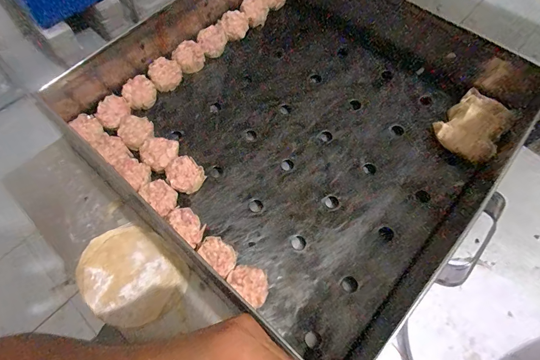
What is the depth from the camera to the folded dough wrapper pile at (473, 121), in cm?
38.1
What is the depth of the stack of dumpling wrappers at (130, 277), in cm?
33.6
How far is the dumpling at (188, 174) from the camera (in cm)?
35.9
